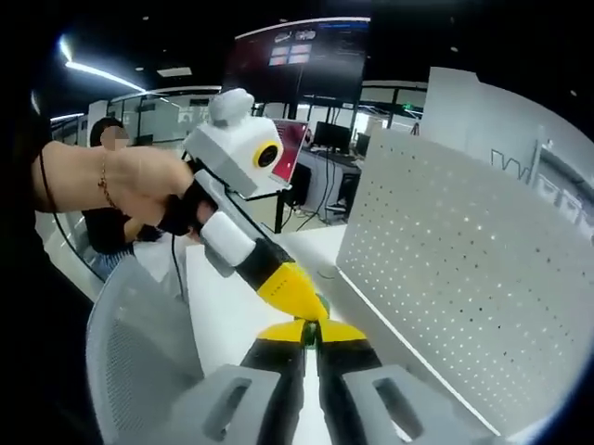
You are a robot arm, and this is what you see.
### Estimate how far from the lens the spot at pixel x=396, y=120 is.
about 319.7 centimetres

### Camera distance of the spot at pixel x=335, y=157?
about 257.4 centimetres

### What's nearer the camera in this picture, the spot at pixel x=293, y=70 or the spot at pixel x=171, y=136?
the spot at pixel x=293, y=70

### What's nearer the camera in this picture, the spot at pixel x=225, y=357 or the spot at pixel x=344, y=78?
the spot at pixel x=225, y=357

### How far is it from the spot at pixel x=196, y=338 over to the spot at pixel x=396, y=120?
about 423.0 centimetres

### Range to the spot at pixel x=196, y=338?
about 27.1 centimetres

